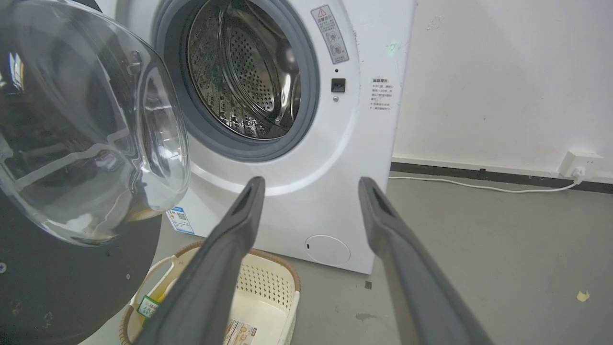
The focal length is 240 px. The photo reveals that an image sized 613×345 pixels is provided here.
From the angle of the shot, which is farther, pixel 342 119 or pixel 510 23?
pixel 510 23

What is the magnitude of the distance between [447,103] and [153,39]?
0.860 meters

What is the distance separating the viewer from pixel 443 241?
688 millimetres

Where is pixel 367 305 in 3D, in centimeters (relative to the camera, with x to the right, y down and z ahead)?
(14.9, 32.0, 55.3)

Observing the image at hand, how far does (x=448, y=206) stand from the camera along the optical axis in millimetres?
809

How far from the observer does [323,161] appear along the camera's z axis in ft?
1.500

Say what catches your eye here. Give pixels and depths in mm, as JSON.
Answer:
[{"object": "machine", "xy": [335, 191], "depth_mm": 468}]

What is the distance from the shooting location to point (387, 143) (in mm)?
382

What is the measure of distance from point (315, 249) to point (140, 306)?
1.229ft

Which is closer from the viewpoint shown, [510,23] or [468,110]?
[510,23]

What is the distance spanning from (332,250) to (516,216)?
65.1 centimetres

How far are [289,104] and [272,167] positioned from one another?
0.364 m

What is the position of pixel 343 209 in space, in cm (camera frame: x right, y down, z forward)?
(8.0, 8.0, 48.8)

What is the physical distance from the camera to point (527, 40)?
0.649m

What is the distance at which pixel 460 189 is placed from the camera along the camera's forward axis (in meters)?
0.879

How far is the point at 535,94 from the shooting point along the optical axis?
2.332 ft

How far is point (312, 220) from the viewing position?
53.3cm

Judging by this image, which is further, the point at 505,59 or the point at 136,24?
the point at 505,59
